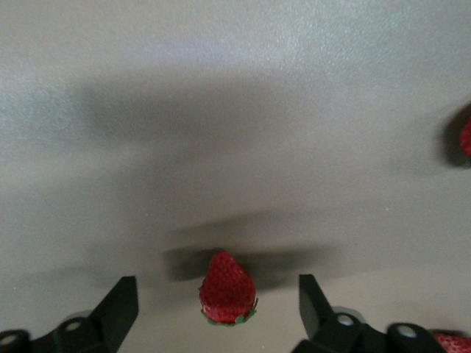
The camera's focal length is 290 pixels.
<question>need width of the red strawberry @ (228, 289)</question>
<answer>3.0 cm</answer>
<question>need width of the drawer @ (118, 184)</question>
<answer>I can't spot any drawer.</answer>
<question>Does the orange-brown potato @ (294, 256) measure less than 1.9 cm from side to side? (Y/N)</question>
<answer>No orange-brown potato in view, so I can't say.</answer>
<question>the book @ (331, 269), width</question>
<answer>I don't see the book anywhere in the frame.</answer>
